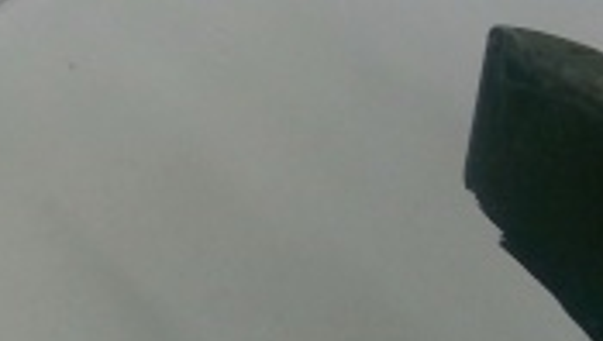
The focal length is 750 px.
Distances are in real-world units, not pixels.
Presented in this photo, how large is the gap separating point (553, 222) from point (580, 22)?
180 millimetres

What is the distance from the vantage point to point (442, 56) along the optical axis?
241 millimetres

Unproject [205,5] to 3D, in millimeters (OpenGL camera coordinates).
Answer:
(-30, 53, -236)

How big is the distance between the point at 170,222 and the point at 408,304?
0.06m

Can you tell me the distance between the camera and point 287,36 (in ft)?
0.77

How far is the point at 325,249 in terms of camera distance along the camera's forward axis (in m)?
0.20

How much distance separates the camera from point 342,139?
22.1 cm

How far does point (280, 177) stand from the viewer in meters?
0.21

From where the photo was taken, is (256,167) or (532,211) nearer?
(532,211)

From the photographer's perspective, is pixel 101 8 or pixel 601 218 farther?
pixel 101 8

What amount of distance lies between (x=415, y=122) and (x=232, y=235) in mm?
65

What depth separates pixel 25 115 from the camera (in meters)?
0.21

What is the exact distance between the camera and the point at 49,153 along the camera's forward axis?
0.665ft

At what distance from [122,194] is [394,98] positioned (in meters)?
0.09

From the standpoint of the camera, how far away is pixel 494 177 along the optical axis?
0.10 metres

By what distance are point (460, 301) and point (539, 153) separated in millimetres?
118

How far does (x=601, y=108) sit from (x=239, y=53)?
0.15 metres

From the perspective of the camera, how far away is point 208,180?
0.21 meters

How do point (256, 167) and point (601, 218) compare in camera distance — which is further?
point (256, 167)

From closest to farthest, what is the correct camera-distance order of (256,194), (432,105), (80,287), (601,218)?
(601,218) → (80,287) → (256,194) → (432,105)

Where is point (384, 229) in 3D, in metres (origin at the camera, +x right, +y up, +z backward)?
(0.021, -0.015, -0.211)

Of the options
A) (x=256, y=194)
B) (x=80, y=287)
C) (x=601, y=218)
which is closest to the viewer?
(x=601, y=218)

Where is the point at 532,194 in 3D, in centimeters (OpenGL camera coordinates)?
(2.6, -0.2, -9.5)
